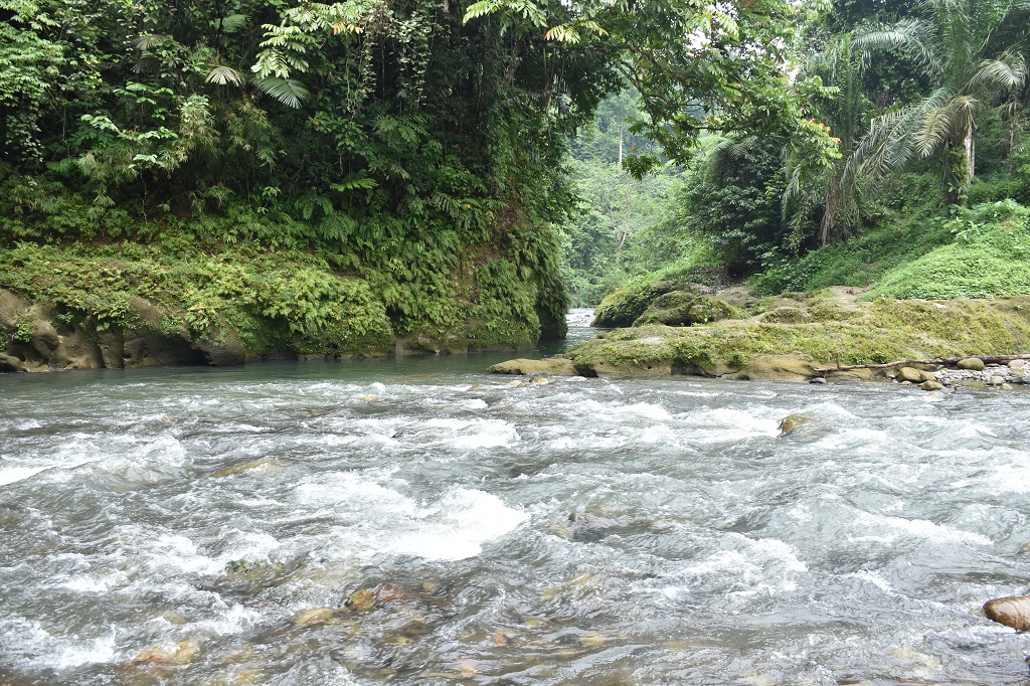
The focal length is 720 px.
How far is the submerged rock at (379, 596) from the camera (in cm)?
304.4
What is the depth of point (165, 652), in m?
2.592
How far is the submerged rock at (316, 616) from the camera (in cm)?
288.9
